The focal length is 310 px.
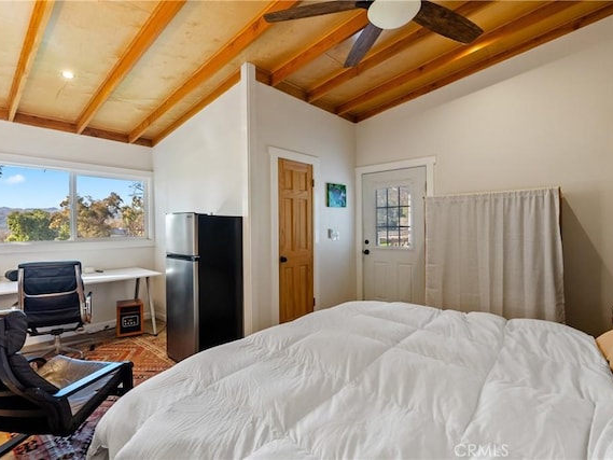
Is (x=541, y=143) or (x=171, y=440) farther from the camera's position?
(x=541, y=143)

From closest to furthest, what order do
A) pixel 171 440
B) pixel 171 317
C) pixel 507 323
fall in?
pixel 171 440 → pixel 507 323 → pixel 171 317

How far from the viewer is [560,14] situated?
2803 millimetres

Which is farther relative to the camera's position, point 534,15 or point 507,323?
point 534,15

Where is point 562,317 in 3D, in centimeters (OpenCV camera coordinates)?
(233, 79, 290)

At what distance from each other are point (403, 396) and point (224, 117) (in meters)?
3.14

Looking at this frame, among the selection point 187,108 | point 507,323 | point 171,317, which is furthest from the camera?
point 187,108

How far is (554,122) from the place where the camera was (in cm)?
310

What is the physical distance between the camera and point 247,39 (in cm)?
255

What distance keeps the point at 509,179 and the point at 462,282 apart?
1196 mm

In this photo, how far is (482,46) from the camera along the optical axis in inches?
121

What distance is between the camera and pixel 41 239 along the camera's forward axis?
11.6ft

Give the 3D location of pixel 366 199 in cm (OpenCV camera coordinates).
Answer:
(85, -43, 441)

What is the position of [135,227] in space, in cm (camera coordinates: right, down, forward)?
(-250, -3, 442)

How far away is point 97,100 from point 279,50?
2014 mm

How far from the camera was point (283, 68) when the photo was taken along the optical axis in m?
3.17

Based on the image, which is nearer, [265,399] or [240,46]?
[265,399]

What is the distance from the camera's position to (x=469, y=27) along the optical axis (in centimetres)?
215

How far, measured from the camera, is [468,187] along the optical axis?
359cm

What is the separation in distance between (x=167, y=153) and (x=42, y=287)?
2.25 metres

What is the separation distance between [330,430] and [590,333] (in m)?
3.25

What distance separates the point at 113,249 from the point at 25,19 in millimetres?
2718

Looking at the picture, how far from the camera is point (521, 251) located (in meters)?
3.08
